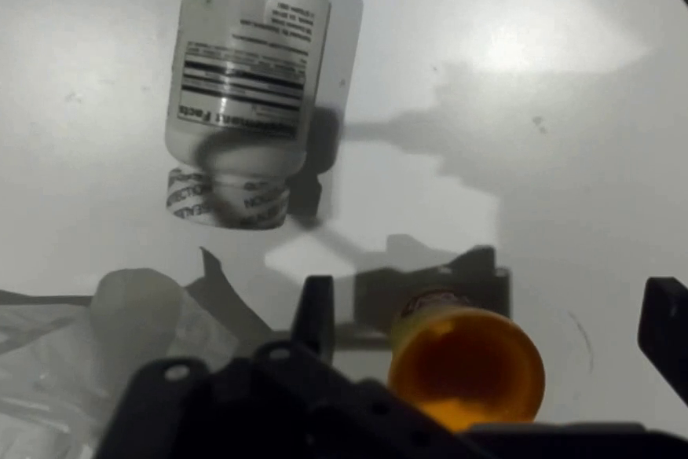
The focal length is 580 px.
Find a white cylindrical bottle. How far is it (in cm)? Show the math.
Pixel: (254, 8)
Edge pixels: (172, 77), (314, 97)
Size in the image = √((314 − 172)² + (97 − 77)²) = 143 px
True size ≈ 4.4 cm
Depth = focal length × true size / size in the image = 580 × 4.4 / 143 = 17.8 cm
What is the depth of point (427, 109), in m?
0.225
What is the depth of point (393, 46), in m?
0.219
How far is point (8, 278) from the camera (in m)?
0.224
